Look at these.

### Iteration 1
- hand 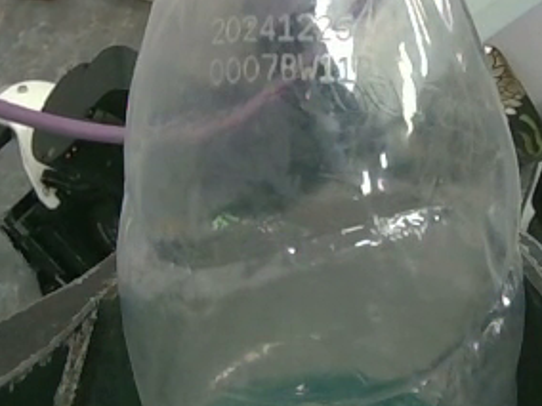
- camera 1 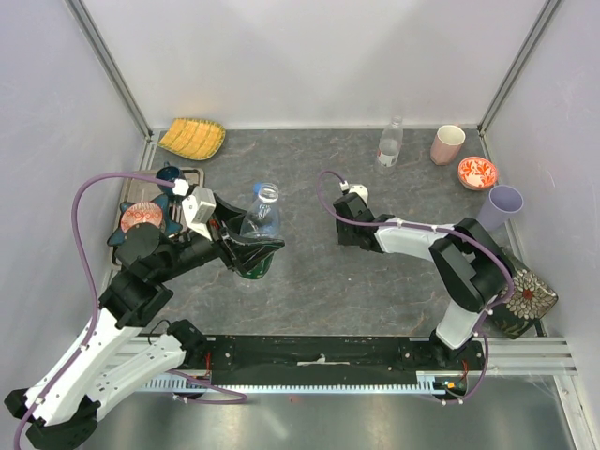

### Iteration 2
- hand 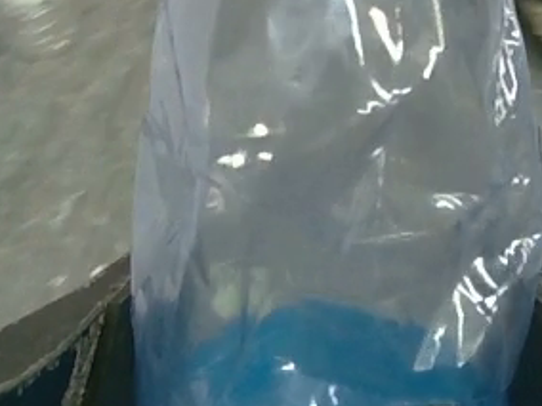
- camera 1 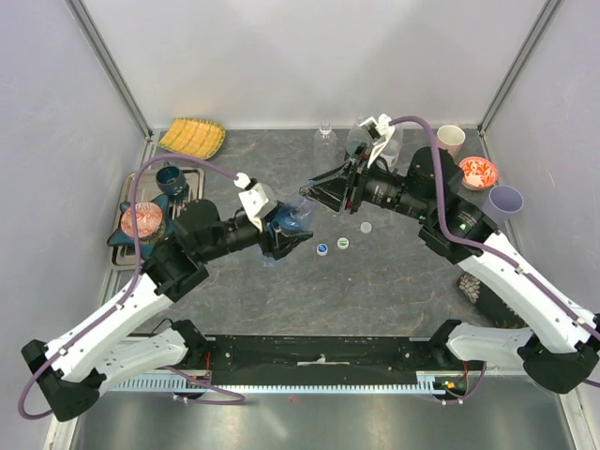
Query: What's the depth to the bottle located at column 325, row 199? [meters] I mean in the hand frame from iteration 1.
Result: 0.082 metres
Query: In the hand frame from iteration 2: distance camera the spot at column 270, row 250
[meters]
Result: 0.083 metres
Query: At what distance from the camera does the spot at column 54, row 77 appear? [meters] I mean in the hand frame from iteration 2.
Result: 0.619 metres
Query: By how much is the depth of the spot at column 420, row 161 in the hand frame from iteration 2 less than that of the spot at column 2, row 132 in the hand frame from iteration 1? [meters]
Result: 0.364 metres
